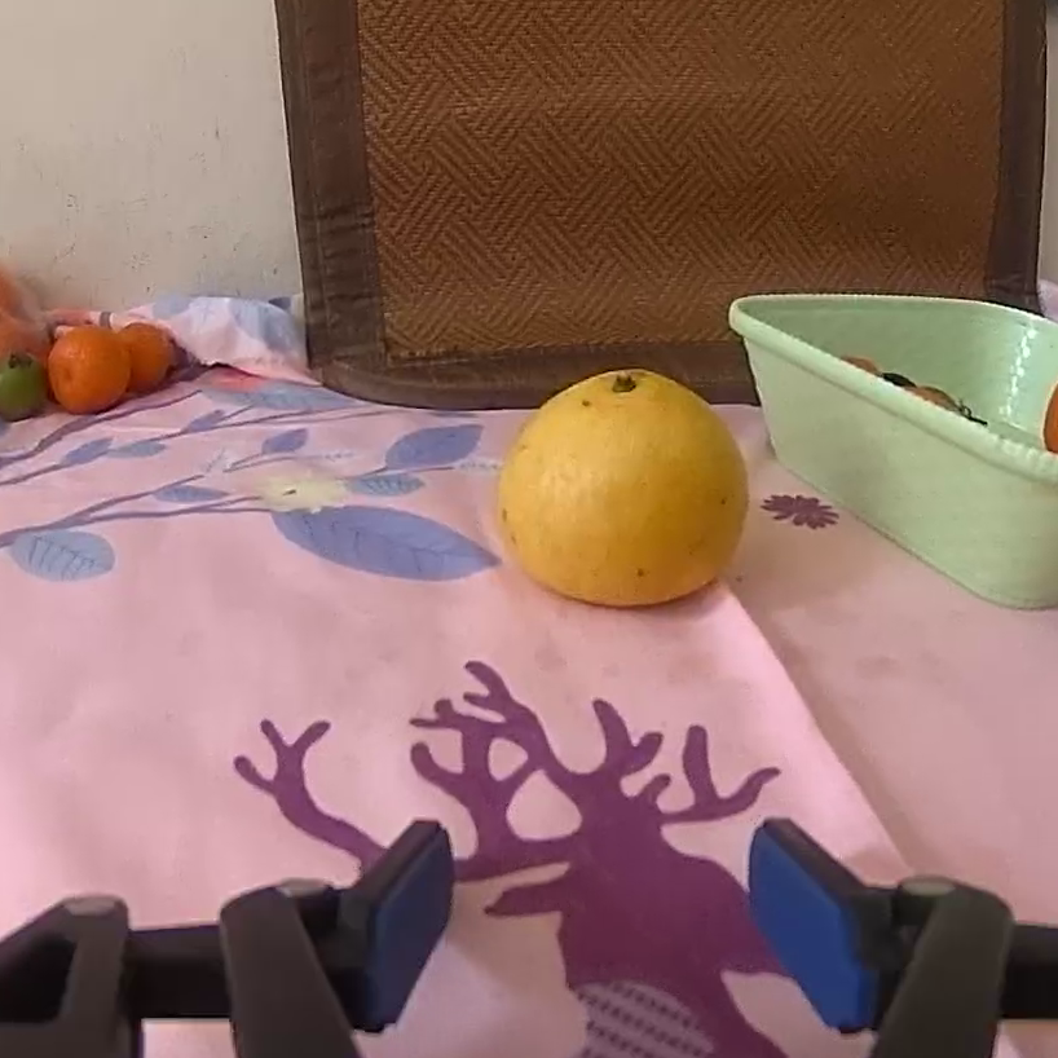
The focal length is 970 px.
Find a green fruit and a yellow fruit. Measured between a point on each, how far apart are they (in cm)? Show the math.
Green fruit: pixel (13, 391), depth ≈ 34.3 cm
Yellow fruit: pixel (625, 496), depth ≈ 22.5 cm
Offset in the image plane ≈ 26.6 cm
Depth offset = 34.3 - 22.5 = 11.8 cm
Straight-line distance = sqrt(offset in the image plane^2 + depth offset^2) = sqrt(26.6^2 + 11.8^2) = 29.1 cm
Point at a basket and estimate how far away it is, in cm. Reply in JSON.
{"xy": [1034, 530], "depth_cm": 24.5}
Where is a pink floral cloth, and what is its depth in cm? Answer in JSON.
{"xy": [172, 653], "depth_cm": 21.8}
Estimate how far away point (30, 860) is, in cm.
15.8
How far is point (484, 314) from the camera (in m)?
0.441
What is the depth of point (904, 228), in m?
0.463
